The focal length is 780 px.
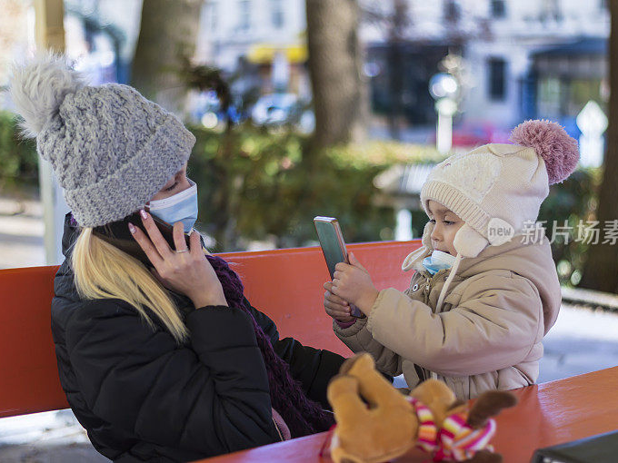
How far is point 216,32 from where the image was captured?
40.7 meters

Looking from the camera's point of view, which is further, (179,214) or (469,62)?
(469,62)

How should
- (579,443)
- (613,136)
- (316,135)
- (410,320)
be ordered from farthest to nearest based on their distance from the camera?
(316,135), (613,136), (410,320), (579,443)

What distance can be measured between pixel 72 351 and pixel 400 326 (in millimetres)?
807

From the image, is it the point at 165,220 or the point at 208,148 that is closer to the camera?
the point at 165,220

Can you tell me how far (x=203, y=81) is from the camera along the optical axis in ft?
20.8

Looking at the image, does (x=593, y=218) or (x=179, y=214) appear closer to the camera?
(x=179, y=214)

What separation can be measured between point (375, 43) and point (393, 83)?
179cm

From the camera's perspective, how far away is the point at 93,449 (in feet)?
11.5

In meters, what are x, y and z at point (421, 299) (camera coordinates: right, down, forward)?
(0.34, 0.20, 2.32)

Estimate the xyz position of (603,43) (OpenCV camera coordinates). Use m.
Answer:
(10.33, -6.62, 27.12)

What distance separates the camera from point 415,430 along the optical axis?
144cm

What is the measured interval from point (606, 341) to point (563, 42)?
31.1 metres

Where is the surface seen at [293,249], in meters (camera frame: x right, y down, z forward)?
(-0.06, 0.07, 3.04)

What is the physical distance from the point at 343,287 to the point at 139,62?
9.63m

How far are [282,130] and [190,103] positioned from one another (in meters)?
2.07

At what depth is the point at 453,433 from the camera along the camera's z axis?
1.44 m

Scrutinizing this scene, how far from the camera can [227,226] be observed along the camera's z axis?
697 centimetres

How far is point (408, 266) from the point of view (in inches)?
96.8

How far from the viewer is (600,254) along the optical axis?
21.4 ft

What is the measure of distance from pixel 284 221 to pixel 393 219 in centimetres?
101

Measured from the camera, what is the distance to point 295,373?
257 centimetres

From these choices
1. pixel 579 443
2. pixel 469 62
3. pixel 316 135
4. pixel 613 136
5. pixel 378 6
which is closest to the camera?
pixel 579 443
